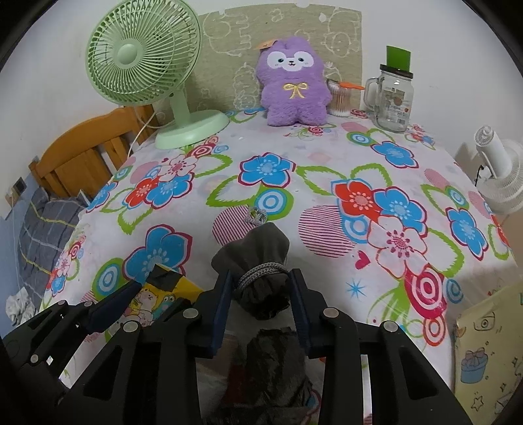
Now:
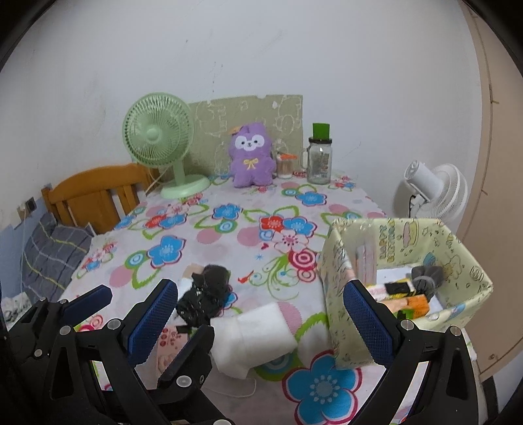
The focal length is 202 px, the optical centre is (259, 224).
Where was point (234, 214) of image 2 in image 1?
[281, 174]
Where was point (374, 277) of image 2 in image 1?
out of view
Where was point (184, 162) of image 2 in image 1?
[188, 95]
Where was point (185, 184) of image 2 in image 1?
[190, 124]
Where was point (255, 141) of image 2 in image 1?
[300, 58]
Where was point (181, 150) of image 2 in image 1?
[179, 72]
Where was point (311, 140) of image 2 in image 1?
[384, 67]
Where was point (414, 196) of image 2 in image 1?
[482, 168]
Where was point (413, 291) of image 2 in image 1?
out of view
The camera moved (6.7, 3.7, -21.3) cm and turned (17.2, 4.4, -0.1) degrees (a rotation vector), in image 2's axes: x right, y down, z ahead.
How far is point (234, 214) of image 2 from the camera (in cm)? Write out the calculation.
Same point in image 1: (281, 174)
Lens distortion: small
Corrected for the turn = (281, 174) rotated by (-17.2, -4.4, 0.1) degrees = (265, 236)
Parallax in x = 265 - 234 = 31 px
Pixels from centre = 265 - 259 = 6 px
Depth = (focal length * move right - pixels from centre * move ahead) / parallax = (202 * 6.7 - 6 * (-21.3)) / 31 = (1353.4 - (-127.8)) / 31 = 1481.2 / 31 = 47.8 cm
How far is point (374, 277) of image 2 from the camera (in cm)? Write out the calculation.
Same point in image 1: out of view, so can't triangulate
Depth ≈ 21.9 cm
